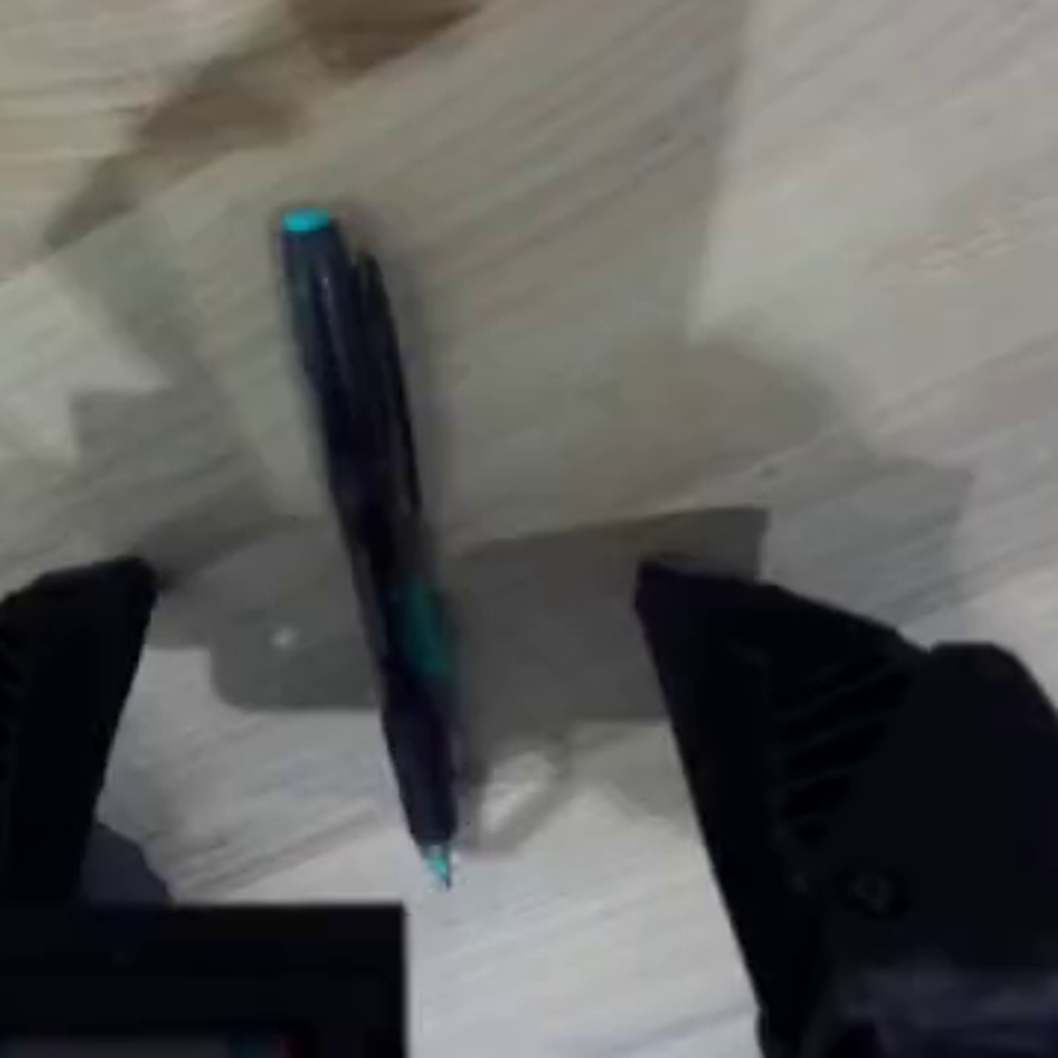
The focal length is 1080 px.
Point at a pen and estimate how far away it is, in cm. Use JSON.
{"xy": [332, 288], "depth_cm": 17.2}
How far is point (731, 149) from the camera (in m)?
0.169
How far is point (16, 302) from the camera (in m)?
0.183
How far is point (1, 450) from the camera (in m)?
0.196
